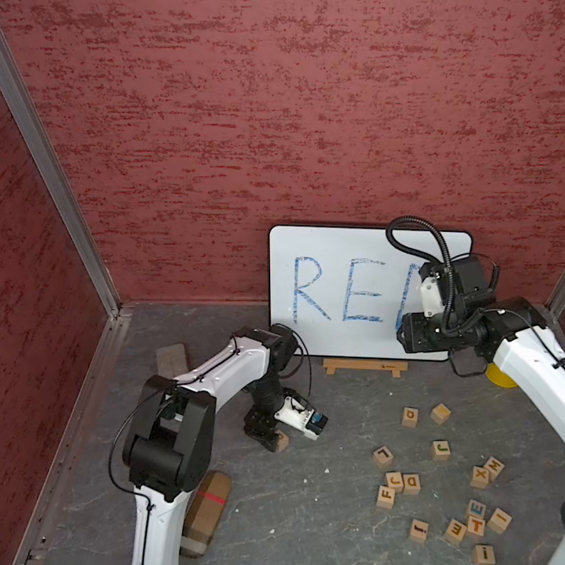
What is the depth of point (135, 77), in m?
0.828
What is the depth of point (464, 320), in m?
0.605
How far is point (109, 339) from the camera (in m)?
1.202
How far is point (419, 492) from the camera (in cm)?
90.2
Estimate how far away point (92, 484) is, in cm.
91.8
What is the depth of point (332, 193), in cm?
101.0
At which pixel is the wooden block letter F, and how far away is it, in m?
(386, 497), 0.880 m
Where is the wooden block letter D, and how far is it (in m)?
(411, 484), 0.896 m
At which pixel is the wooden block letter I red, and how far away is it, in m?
(419, 530), 0.840 m
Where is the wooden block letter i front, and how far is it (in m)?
(483, 553), 0.814 m
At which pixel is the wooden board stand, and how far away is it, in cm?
(396, 368), 105.4 cm
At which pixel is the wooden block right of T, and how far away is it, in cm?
(498, 521), 85.2 cm
